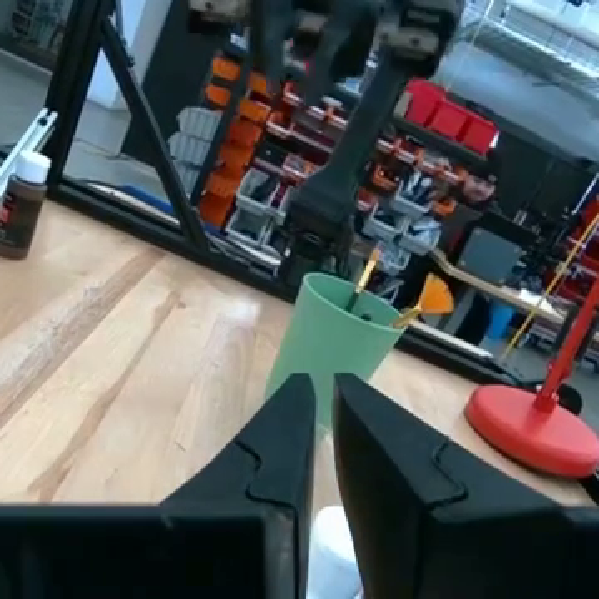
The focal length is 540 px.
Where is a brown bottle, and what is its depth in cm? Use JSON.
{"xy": [24, 193], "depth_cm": 48.6}
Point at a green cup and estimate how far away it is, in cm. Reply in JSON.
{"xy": [335, 341], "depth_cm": 38.7}
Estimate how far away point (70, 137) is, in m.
0.688
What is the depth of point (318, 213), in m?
0.700
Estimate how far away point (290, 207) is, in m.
0.715
